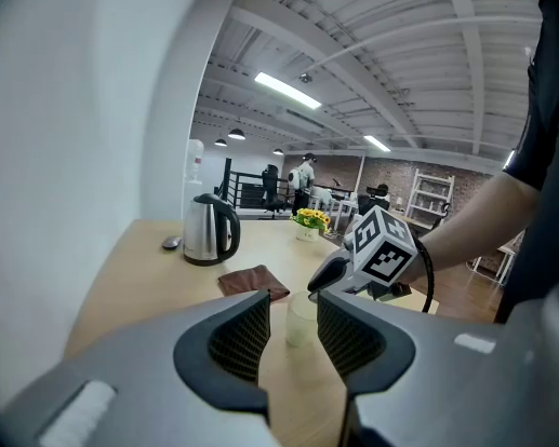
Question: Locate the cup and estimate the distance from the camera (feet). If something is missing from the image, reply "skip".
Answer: [302, 319], 0.9 ft

